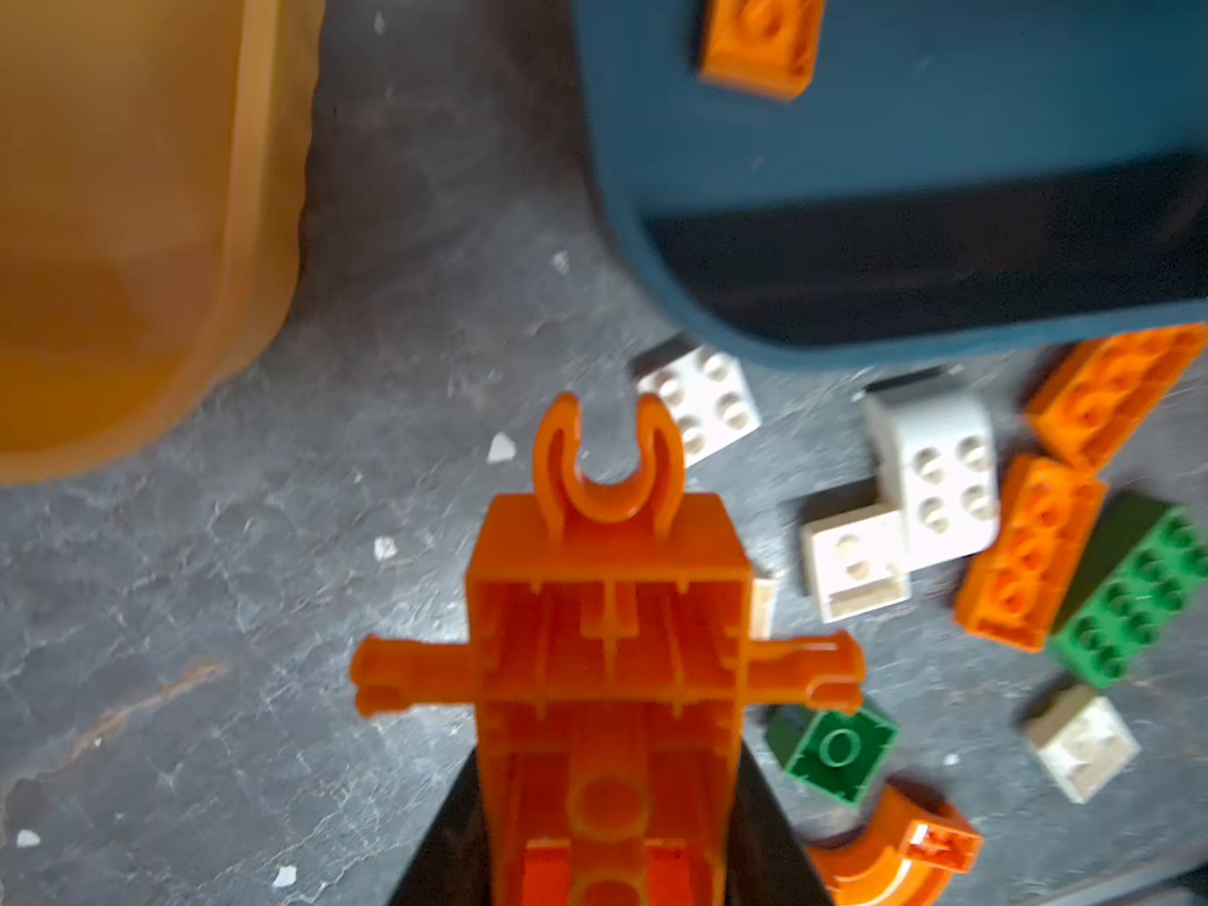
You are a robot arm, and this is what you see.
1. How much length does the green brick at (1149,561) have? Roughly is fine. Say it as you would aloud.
Seven centimetres.
